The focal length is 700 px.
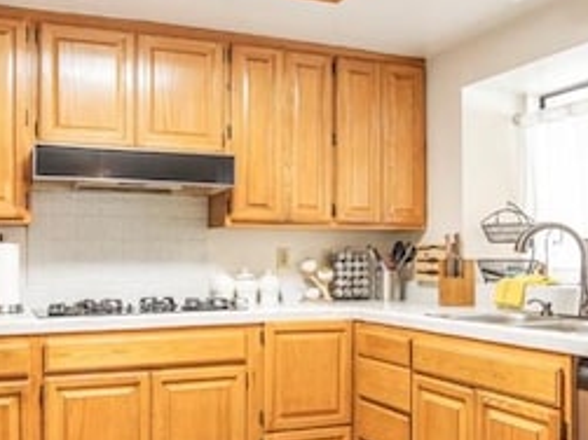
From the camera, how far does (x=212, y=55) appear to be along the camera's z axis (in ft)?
11.4

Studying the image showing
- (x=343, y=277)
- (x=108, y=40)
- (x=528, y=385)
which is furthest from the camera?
(x=343, y=277)

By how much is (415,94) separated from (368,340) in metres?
1.47

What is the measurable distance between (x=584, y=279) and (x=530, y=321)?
1.00 ft

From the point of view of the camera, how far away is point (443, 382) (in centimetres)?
271

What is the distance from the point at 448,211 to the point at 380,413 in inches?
45.8

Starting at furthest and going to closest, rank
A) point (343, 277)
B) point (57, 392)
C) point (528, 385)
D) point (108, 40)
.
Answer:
point (343, 277), point (108, 40), point (57, 392), point (528, 385)

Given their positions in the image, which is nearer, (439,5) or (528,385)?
(528,385)

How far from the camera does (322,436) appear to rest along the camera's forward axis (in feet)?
10.6

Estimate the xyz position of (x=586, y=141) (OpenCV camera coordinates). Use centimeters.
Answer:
(135, -36, 333)

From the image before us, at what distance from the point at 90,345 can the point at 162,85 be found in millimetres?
1283

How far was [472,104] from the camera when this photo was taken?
3.66 m

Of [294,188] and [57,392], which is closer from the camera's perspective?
[57,392]

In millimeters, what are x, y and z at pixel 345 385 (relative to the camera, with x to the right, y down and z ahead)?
(239, 782, 3287)

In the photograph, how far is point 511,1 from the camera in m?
2.94

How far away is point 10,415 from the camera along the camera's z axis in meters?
2.66

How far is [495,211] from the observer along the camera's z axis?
12.0 feet

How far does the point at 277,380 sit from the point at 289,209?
89 centimetres

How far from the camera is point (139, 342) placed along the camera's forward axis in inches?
113

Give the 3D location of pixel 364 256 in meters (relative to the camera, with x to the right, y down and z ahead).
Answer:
(0.39, 0.21, 3.97)

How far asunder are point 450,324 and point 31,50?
2149 mm

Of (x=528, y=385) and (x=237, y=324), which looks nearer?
(x=528, y=385)

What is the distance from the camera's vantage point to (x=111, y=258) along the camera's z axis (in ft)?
11.4
